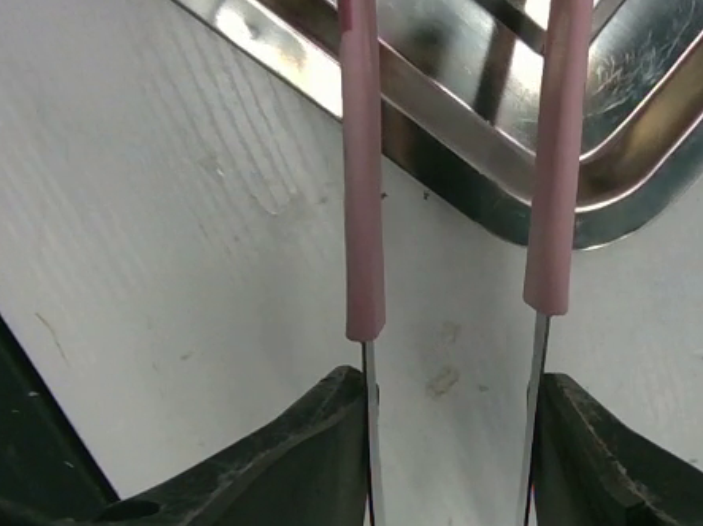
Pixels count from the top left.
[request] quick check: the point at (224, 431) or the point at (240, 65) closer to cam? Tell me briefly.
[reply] The point at (240, 65).
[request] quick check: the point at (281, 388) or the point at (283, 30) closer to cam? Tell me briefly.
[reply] The point at (283, 30).
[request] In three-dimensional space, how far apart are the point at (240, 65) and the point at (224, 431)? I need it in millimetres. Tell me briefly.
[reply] Approximately 106 millimetres.
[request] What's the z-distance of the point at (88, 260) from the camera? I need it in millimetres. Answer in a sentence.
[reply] It's roughly 198 millimetres from the lens.
